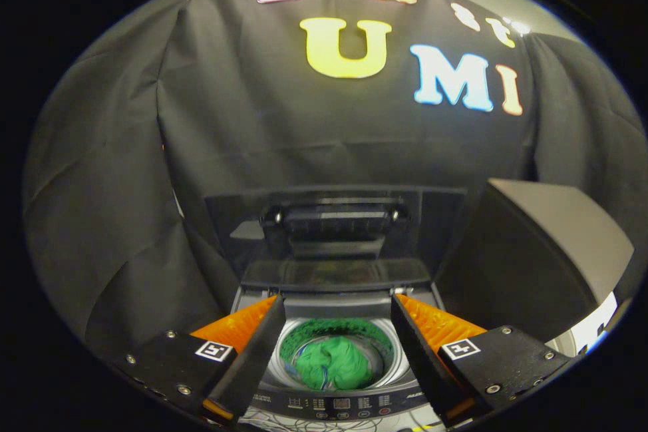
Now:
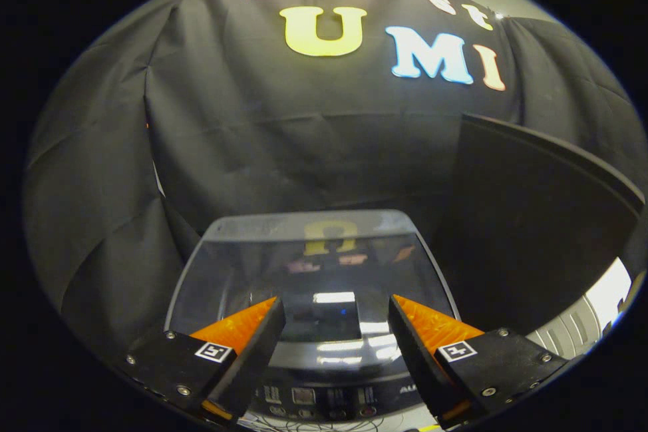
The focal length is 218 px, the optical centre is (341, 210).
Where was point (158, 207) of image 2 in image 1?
[179, 232]
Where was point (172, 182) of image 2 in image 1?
[193, 208]
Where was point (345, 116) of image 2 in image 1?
[366, 144]
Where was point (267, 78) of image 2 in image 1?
[288, 102]
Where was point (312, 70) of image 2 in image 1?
[334, 92]
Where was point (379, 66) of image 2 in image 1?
[402, 91]
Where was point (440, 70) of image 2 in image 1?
[462, 96]
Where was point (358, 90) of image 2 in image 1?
[380, 117]
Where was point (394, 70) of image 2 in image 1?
[417, 96]
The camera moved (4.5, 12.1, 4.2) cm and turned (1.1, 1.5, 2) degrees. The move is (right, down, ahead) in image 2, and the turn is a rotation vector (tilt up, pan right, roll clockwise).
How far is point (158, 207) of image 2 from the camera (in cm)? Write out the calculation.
Same point in image 1: (179, 232)
Lens distortion: too large to triangulate
Depth ≈ 51.3 cm
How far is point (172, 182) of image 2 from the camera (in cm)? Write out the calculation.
Same point in image 1: (193, 208)
Lens distortion: too large to triangulate
Depth ≈ 55.7 cm
